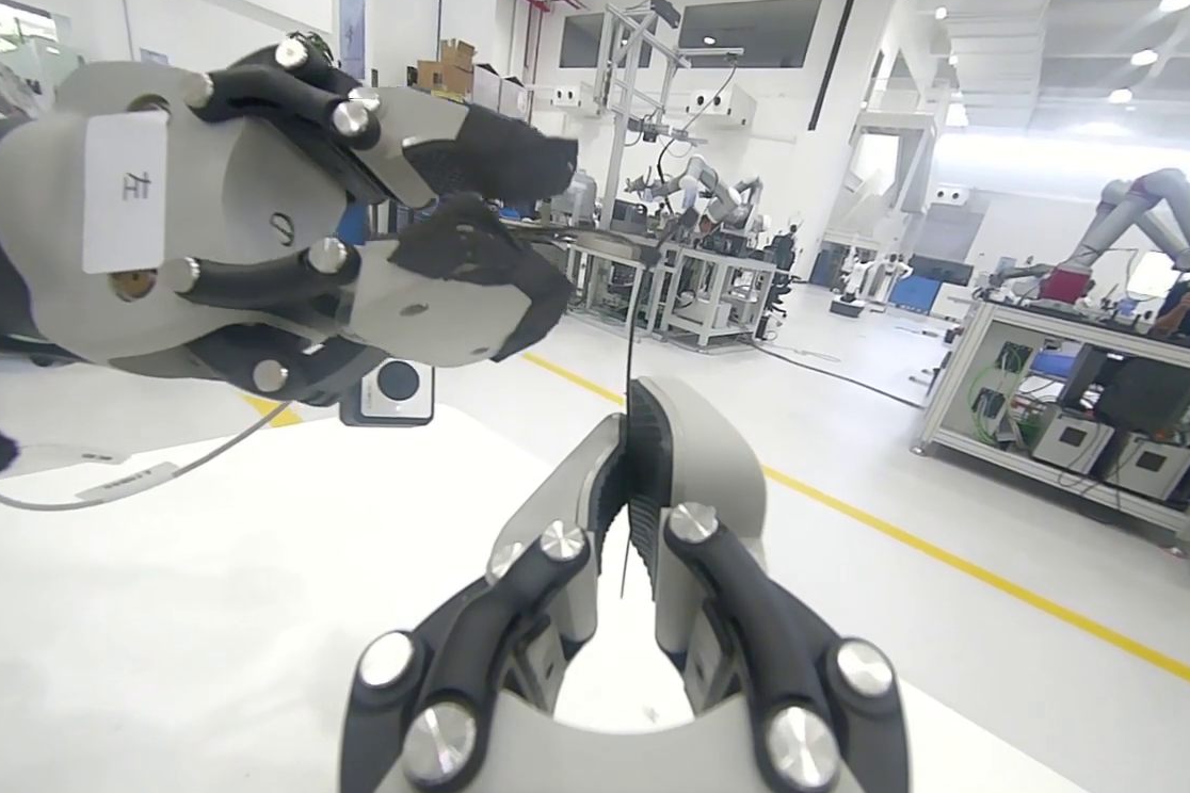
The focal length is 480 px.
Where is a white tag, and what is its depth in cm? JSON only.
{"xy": [127, 146], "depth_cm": 13.0}
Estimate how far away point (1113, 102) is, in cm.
491.8
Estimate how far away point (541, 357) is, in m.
3.078
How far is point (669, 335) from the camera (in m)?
4.214
